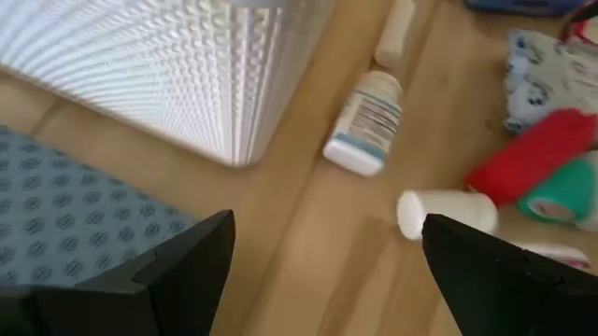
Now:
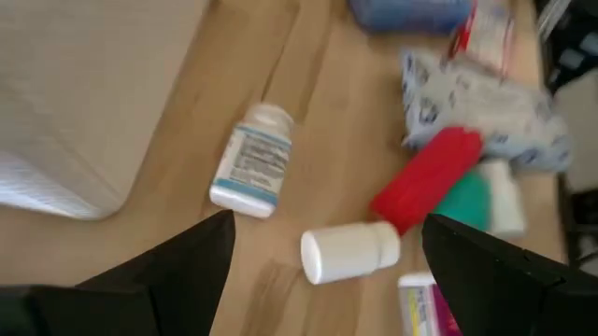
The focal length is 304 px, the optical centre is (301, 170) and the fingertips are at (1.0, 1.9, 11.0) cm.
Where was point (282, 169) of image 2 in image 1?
[393, 132]
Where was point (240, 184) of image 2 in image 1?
[357, 140]
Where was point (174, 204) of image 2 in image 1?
[291, 155]
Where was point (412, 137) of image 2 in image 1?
[519, 117]
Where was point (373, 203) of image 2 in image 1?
[472, 174]
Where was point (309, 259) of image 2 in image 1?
[408, 215]
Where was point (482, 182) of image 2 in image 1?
[591, 169]
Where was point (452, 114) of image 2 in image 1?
[564, 97]
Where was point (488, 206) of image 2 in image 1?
[593, 194]
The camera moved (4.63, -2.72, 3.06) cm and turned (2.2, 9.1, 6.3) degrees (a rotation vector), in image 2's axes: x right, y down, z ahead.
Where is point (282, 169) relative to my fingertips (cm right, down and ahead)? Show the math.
Same point in image 1: (393, 132)
Lens distortion: small
Without the rotation = (393, 132) rotated by (-2.2, -9.1, -6.3) degrees = (338, 138)
Shift in x = 338 - 282 = 56 px
Pixels from centre = 338 - 301 = 37 px
Depth = (focal length * move right - pixels from centre * move ahead) / shift = (304 * 4.63 - 37 * 3.06) / 56 = (1407.52 - 113.22) / 56 = 1294.3 / 56 = 23.1 cm
Right of the camera = (x - centre x) * depth / focal length = (282 - 301) * 23.1 / 304 = -1.4 cm
Down from the camera = (y - centre y) * depth / focal length = (169 - 170) * 23.1 / 304 = -0.1 cm
Offset = (right, down, depth) - fingertips = (-1.4, -0.1, 23.1) - (1.0, 1.9, 11.0) = (-2.4, -2.0, 12.1) cm
Between the fingers? no
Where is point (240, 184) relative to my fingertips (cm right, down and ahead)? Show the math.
Same point in image 1: (357, 140)
Lens distortion: small
Without the rotation = (357, 140) rotated by (-2.2, -9.1, -6.3) degrees = (305, 149)
Shift in x = 305 - 240 = 65 px
Pixels from centre = 305 - 301 = 4 px
Depth = (focal length * move right - pixels from centre * move ahead) / shift = (304 * 4.63 - 4 * 3.06) / 65 = (1407.52 - 12.24) / 65 = 1395.28 / 65 = 21.5 cm
Right of the camera = (x - centre x) * depth / focal length = (240 - 301) * 21.5 / 304 = -4.3 cm
Down from the camera = (y - centre y) * depth / focal length = (184 - 170) * 21.5 / 304 = 1.0 cm
Offset = (right, down, depth) - fingertips = (-4.3, 1.0, 21.5) - (1.0, 1.9, 11.0) = (-5.3, -0.9, 10.5) cm
Between the fingers? no
